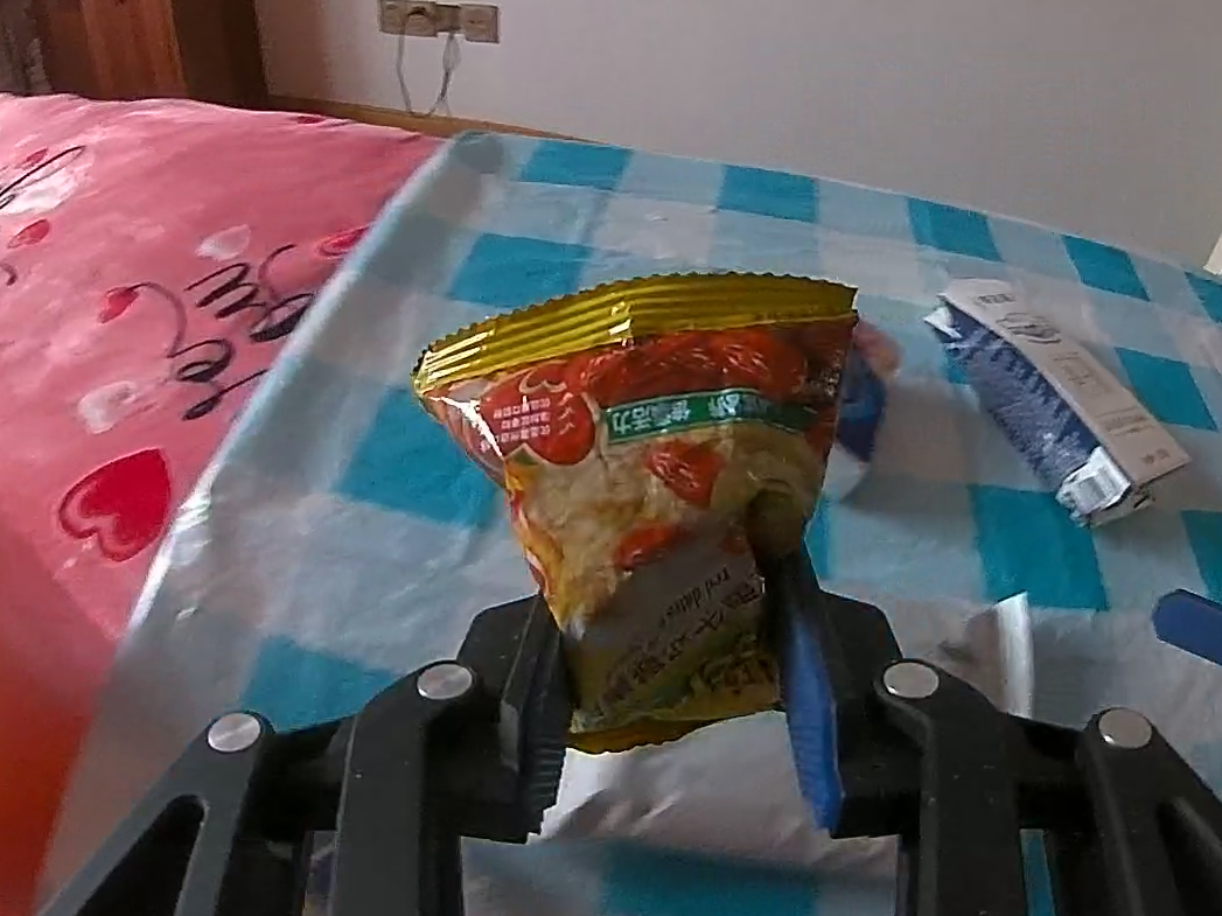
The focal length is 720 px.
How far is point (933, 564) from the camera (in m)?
0.229
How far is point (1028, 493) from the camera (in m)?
0.256
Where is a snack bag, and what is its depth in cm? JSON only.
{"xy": [654, 421], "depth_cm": 9.8}
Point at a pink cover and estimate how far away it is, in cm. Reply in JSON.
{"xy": [90, 280], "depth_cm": 45.5}
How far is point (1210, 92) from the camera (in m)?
1.078
